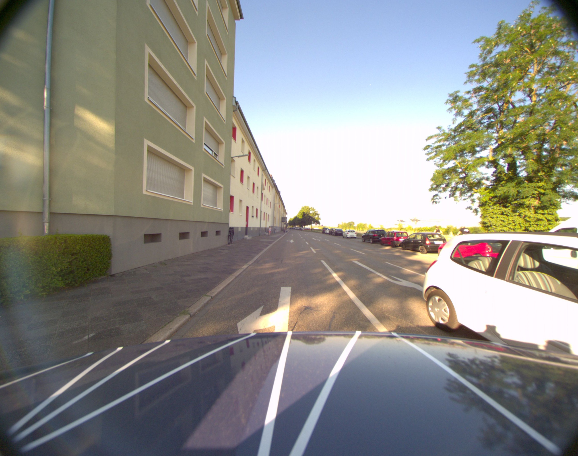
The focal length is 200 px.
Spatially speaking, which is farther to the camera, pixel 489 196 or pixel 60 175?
pixel 489 196

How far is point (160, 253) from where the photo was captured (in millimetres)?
7376

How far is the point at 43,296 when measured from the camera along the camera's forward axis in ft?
12.3

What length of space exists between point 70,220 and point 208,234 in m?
6.65

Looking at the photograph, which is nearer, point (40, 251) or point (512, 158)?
point (40, 251)

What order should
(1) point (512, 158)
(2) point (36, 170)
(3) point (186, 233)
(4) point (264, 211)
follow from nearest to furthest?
1. (2) point (36, 170)
2. (3) point (186, 233)
3. (1) point (512, 158)
4. (4) point (264, 211)

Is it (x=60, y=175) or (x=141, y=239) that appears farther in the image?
(x=141, y=239)

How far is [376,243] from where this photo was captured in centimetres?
2475

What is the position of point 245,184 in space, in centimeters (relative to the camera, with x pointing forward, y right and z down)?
(2049, -453, -466)

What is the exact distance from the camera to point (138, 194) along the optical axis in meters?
6.20

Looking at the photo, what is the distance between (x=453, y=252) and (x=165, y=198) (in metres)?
9.03

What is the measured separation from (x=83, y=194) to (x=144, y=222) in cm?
170

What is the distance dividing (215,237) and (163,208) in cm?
538

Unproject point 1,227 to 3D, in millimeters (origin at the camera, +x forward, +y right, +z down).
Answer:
(4316, -6132, -61)

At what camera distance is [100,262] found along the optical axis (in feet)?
15.9

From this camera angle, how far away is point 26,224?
4511 millimetres

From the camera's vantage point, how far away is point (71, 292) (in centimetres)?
429

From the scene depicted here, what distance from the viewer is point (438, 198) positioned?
690 inches

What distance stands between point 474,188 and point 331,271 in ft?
63.4

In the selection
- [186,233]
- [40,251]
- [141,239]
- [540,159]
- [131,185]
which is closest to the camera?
[40,251]

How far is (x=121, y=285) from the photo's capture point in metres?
5.20

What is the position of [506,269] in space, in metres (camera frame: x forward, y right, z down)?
(2.25, 2.40, 0.43)

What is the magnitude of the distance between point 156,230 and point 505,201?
70.5 feet
